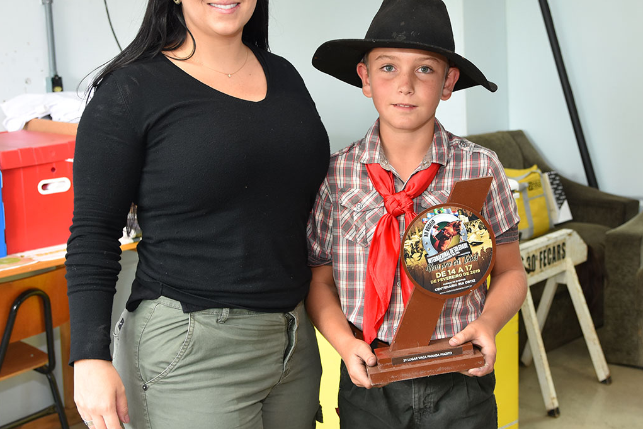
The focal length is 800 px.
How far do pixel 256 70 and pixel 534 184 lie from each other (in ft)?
8.15

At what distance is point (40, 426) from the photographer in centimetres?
300

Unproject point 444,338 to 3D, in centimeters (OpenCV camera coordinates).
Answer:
(21, 21, 135)

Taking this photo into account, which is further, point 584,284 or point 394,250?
point 584,284

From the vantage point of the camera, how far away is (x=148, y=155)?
1176mm

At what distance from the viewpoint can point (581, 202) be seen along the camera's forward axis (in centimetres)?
403

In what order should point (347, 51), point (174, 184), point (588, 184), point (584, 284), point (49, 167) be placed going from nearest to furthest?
1. point (174, 184)
2. point (347, 51)
3. point (49, 167)
4. point (584, 284)
5. point (588, 184)

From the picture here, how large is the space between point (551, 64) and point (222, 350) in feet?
11.9

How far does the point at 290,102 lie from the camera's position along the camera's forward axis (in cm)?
130

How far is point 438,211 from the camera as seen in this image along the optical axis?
4.05ft

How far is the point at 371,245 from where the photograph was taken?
1.33 m

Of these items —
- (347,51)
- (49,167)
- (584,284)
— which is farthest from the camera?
(584,284)

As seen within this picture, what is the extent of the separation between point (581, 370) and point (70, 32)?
244 centimetres

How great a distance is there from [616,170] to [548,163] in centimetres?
40

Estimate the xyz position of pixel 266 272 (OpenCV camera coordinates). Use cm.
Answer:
(-8, 9, 123)

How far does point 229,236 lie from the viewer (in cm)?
120

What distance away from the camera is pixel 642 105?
4080 mm

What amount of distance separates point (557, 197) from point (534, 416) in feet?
4.38

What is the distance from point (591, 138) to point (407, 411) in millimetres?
3308

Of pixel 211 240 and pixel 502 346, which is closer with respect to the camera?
pixel 211 240

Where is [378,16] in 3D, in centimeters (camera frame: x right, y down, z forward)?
(10, -35, 140)

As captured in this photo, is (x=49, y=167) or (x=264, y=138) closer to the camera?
(x=264, y=138)

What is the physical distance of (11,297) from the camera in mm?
2420
